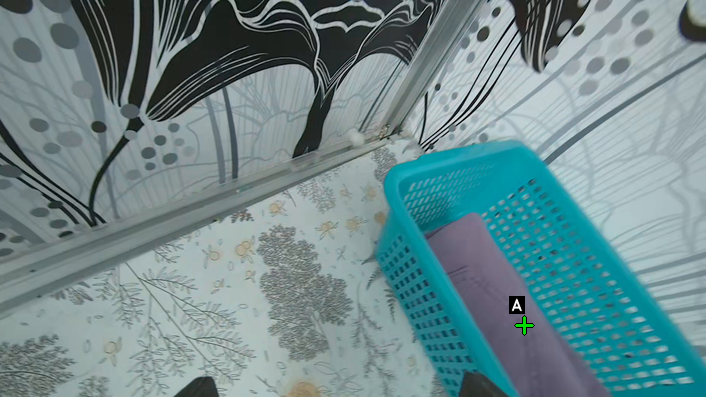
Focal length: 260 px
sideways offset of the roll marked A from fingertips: Right by 164 mm
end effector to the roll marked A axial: 105 mm
